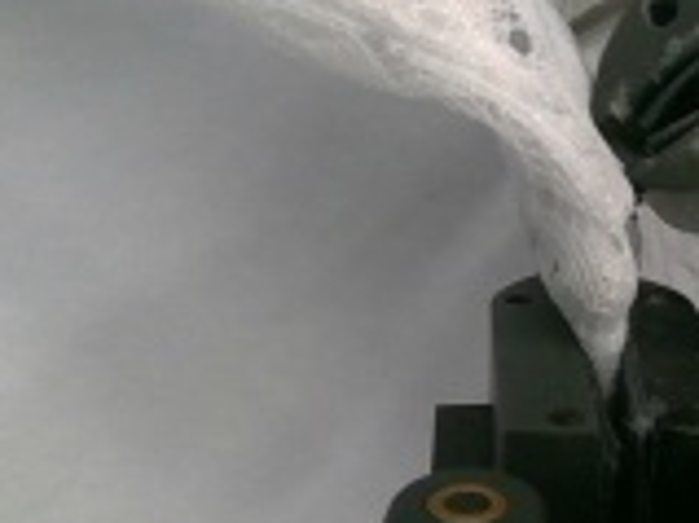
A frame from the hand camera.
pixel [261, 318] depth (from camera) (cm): 12.5
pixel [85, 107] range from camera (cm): 12.9
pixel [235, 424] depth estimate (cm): 12.0
